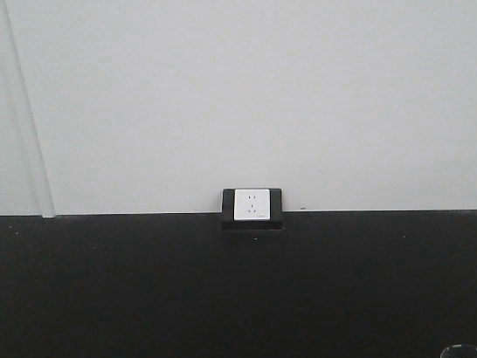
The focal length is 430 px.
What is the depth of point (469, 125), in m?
1.042
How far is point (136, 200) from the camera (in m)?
1.087
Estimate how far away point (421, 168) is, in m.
1.080
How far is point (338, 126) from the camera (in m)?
1.019
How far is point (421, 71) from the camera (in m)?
0.982
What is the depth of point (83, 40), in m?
0.924
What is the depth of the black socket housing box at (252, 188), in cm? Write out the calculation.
Physical size ~ 14.6 cm
Opposite edges: (223, 189), (280, 188)
Size in pixels = sqrt((280 - 223)**2 + (189 - 188)**2) = 57 px
Depth = focal length * physical size / size in pixels = 430 * 14.6 / 57 = 110.1 cm
